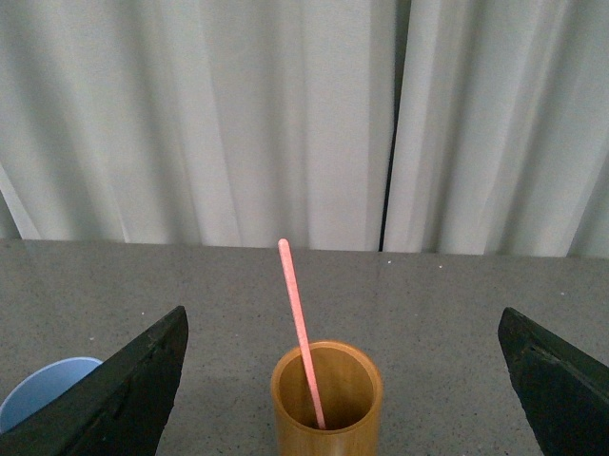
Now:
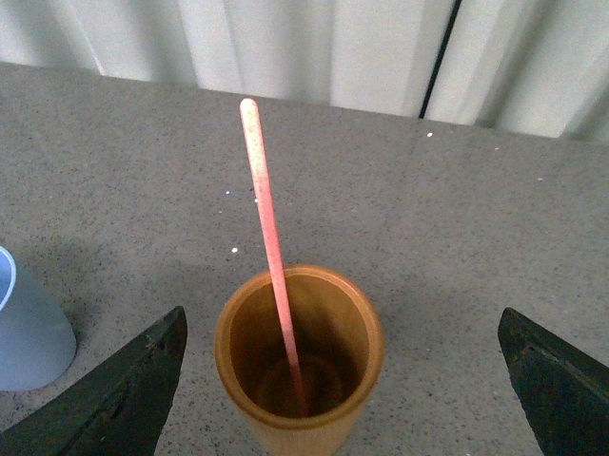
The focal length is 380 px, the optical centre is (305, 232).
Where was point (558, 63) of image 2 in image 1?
[465, 204]
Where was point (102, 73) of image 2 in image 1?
[126, 241]
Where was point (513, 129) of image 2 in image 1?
[449, 252]
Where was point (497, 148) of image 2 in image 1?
[440, 266]
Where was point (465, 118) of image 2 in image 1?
[413, 248]
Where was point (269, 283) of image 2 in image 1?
[299, 355]
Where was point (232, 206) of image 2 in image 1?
[246, 330]
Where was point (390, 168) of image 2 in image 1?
[364, 289]
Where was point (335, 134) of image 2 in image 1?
[318, 269]
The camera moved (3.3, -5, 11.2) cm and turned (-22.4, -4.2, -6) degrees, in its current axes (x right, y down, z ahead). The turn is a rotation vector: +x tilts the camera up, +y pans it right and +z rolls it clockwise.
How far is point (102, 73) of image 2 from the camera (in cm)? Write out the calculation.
Same point in image 1: (126, 241)
Lens distortion: small
With the camera's turn undone = (126, 241) rotated by (22.4, 4.2, 6) degrees = (155, 69)
Shift in x = 155 - 102 = 53 px
Pixels from centre = 155 - 305 = -150 px
Depth = (focal length * move right - pixels from centre * move ahead) / shift = (380 * 3.3 - (-150) * 11.2) / 53 = (1254 - (-1680)) / 53 = 2934 / 53 = 55.4 cm
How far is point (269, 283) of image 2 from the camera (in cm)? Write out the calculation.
Same point in image 1: (299, 355)
Lens distortion: small
With the camera's turn undone = (299, 355) rotated by (22.4, 4.2, 6) degrees = (322, 203)
Shift in y = 203 - 283 = -80 px
Pixels from centre = 203 - 232 = -29 px
Depth = (focal length * move down - pixels from centre * move ahead) / shift = (380 * (-5) - (-29) * 11.2) / (-80) = (-1900 - (-324.8)) / (-80) = -1575.2 / (-80) = 19.7 cm
